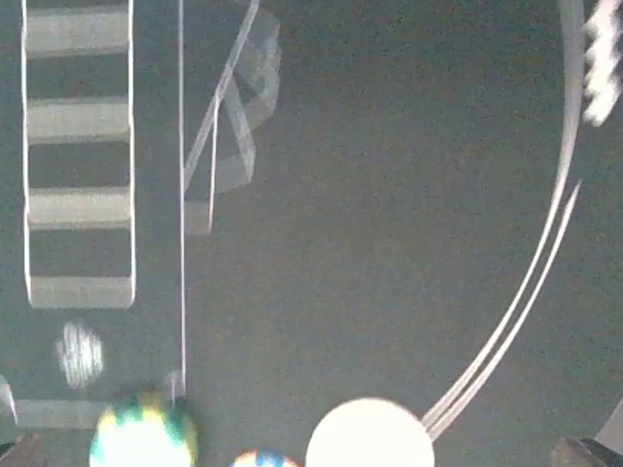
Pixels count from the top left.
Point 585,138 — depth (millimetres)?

231 mm

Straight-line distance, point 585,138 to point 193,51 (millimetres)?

154 mm

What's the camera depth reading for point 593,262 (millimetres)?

229 mm

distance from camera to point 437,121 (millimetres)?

233 mm

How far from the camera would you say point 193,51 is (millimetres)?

239 mm

